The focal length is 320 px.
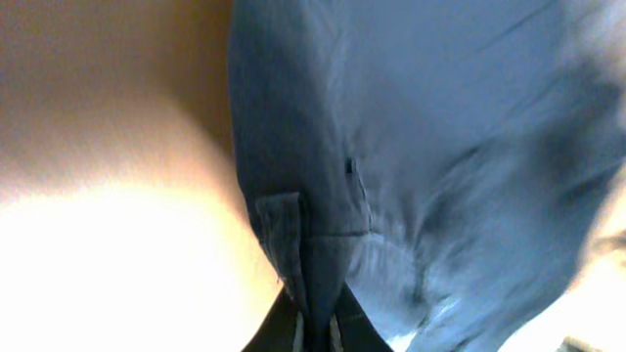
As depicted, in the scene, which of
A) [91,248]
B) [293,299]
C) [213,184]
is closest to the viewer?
[293,299]

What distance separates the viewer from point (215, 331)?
0.180 m

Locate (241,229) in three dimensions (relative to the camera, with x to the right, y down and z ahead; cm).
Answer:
(-4.2, 3.0, 18.0)

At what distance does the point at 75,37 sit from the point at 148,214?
0.078 metres

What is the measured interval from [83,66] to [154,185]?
0.056m

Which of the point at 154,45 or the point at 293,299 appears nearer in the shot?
the point at 293,299

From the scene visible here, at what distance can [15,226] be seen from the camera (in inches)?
4.76

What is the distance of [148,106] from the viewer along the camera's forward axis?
0.465ft

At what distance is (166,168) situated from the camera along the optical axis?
15.1cm

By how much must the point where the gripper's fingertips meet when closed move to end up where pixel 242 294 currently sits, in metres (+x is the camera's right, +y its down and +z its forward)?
(-0.043, 0.036, 0.092)

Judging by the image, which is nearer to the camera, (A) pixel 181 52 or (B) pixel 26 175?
(B) pixel 26 175

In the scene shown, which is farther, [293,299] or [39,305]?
[39,305]

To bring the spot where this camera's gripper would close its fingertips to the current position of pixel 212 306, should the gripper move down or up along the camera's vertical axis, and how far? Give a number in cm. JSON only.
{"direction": "down", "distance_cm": 3.9}

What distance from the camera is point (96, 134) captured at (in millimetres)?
132

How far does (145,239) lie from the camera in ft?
0.491

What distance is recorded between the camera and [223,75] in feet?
0.525

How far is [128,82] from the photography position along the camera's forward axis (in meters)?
0.136

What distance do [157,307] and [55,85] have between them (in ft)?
0.360

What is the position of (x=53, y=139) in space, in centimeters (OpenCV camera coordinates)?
(-10.3, -1.5, 12.3)

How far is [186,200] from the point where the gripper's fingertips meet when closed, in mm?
93

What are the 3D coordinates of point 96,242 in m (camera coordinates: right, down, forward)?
(-0.096, 0.029, 0.138)

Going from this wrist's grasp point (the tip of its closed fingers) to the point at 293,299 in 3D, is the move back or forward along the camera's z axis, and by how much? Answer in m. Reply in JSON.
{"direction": "back", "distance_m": 0.022}

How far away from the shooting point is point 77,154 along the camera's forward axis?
0.129m

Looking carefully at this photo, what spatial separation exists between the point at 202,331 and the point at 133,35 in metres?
0.153

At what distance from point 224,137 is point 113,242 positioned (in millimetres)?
71

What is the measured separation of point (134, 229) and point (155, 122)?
0.050 m

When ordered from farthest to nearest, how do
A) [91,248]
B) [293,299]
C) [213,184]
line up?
[213,184] > [91,248] > [293,299]
